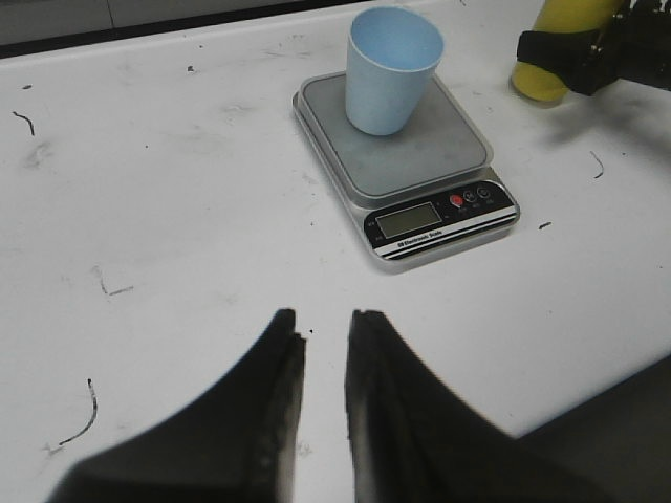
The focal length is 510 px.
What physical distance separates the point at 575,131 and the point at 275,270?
0.360 meters

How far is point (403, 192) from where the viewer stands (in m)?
0.427

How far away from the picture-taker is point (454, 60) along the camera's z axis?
589mm

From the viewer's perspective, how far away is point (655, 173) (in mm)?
531

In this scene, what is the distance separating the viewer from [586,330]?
418 millimetres

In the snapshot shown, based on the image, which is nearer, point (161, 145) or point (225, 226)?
point (225, 226)

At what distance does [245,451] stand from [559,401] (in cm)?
37.7

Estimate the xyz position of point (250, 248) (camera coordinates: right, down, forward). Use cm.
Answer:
(-7.0, 1.7, 41.6)

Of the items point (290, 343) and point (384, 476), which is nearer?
point (384, 476)

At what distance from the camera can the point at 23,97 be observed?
469 mm

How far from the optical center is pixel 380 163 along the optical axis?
1.433ft

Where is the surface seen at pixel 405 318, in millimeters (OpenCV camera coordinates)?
(54, 70, 401)

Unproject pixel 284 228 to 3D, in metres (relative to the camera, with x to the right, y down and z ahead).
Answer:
(-0.043, 0.001, 0.431)

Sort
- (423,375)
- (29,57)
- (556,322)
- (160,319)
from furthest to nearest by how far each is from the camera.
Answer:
(29,57)
(556,322)
(160,319)
(423,375)

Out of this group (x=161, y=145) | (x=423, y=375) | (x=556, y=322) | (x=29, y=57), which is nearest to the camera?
(x=423, y=375)

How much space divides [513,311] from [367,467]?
351 mm

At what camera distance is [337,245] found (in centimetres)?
42.9

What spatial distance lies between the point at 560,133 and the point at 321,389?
0.374 meters

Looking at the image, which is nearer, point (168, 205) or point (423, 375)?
point (423, 375)

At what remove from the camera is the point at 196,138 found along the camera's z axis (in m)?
0.471

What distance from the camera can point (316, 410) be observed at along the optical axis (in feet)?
1.162

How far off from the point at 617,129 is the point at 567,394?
0.318 meters

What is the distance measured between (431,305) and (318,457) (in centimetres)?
14.4
